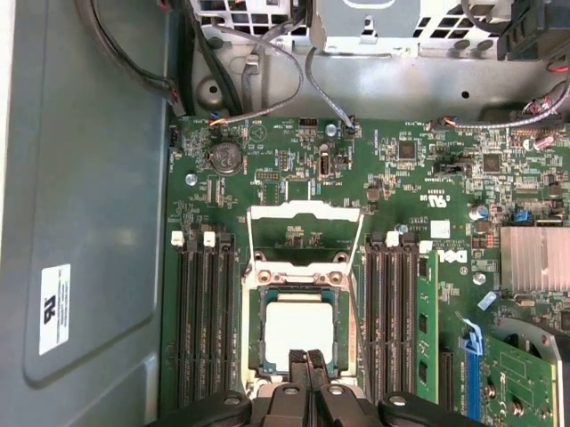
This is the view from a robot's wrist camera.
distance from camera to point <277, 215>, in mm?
187
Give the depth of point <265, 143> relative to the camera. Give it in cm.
24.1
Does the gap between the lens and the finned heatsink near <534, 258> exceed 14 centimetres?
Yes
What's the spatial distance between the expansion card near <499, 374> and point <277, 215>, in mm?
158
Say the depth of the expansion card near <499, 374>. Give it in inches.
7.9
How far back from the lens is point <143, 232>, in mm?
210
